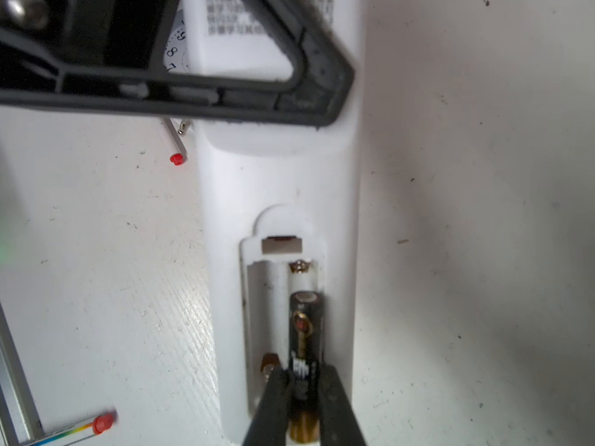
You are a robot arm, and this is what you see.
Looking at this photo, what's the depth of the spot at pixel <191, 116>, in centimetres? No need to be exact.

7 cm.

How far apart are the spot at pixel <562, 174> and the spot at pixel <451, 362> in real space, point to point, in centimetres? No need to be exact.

15 cm.

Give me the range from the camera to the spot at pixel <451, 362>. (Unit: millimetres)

198 mm.

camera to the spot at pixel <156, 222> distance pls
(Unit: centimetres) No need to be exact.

24 cm.

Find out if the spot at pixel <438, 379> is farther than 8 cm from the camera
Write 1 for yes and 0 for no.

1

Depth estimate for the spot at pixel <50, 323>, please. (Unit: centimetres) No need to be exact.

24 cm.

